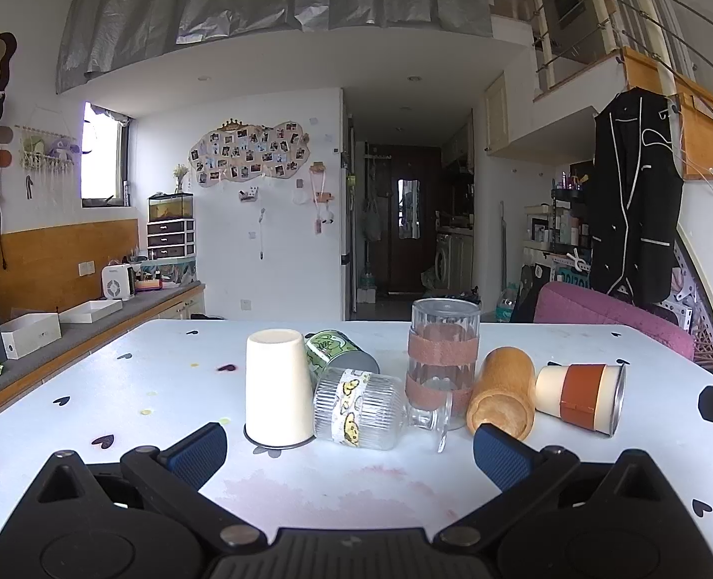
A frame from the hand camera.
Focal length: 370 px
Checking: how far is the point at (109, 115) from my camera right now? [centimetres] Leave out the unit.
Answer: 216.3
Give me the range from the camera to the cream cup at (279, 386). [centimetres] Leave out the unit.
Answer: 32.8
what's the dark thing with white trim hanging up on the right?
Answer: it's a black jacket with white piping.
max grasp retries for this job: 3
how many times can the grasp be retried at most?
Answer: the grasp can be retried at most 3 times.
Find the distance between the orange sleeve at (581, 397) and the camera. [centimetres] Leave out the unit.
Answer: 33.1
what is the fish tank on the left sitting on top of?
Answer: a small set of drawers
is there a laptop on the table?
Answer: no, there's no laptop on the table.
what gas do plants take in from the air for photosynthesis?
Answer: carbon dioxide
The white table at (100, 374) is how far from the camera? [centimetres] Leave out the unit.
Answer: 48.0
